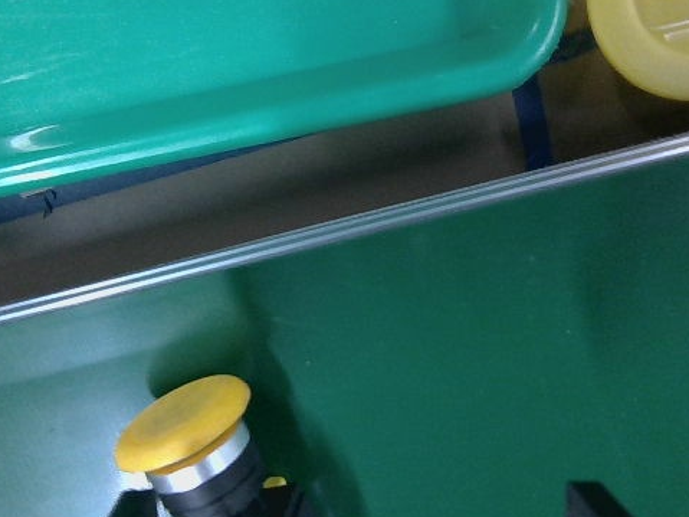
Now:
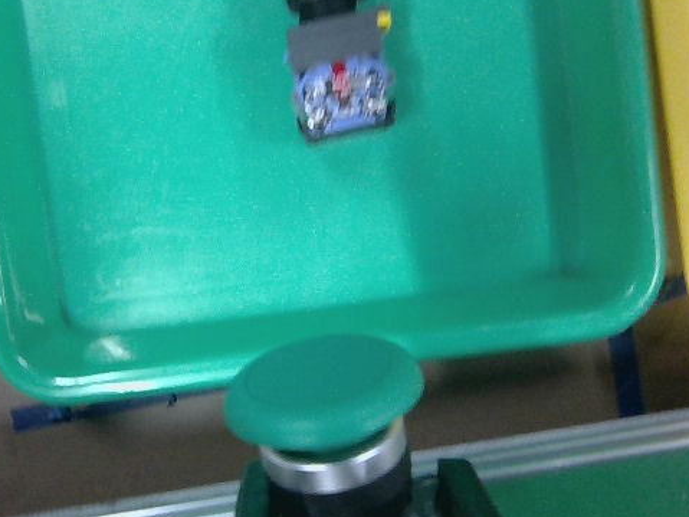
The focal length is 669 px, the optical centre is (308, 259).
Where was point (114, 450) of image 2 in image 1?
out of view
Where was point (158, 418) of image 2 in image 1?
[34, 231]
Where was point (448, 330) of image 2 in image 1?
[331, 97]
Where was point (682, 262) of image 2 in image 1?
[587, 0]
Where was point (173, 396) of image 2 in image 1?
[48, 205]
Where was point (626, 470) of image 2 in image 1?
[514, 210]
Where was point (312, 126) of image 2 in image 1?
out of view
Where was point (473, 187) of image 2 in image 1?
out of view
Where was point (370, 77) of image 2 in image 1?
out of view
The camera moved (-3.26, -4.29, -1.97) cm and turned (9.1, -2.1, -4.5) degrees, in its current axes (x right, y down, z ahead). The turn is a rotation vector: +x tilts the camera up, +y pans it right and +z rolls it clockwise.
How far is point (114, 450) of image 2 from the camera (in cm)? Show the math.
Same point in image 1: out of view, so can't triangulate
Estimated depth ~ 27.7 cm
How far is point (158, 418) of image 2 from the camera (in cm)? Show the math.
Same point in image 1: (34, 231)
Lens distortion: small
Without the rotation = (34, 231) rotated by (-9.1, 2.1, 4.5) degrees = (60, 317)
Parallax in y = 317 - 418 = -101 px
Pixels from centre = 317 - 259 = 58 px
Depth = (focal length * move down - pixels from centre * move ahead) / parallax = (669 * (-4.29) - 58 * (-1.97)) / (-101) = (-2870.01 - (-114.26)) / (-101) = -2755.75 / (-101) = 27.3 cm
